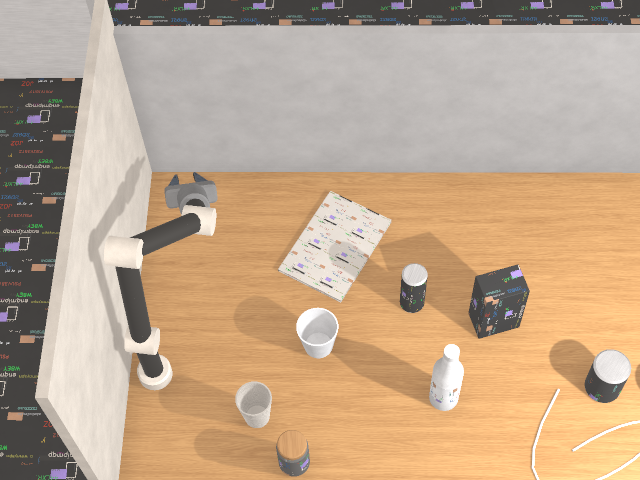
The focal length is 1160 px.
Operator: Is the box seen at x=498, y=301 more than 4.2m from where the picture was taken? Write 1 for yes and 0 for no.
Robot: 0
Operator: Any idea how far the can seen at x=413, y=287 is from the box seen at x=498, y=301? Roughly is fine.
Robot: ~0.2m
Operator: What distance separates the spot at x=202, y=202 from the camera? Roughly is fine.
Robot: The camera is 2.3m from the spot at x=202, y=202.
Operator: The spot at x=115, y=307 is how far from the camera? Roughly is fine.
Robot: I'd estimate 2.3m.
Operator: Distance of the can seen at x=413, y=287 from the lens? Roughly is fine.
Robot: I'd estimate 2.4m.
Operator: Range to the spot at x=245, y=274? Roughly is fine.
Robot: It's about 2.5m away.
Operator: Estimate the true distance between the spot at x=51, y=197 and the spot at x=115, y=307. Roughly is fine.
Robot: It comes to 1.4m.
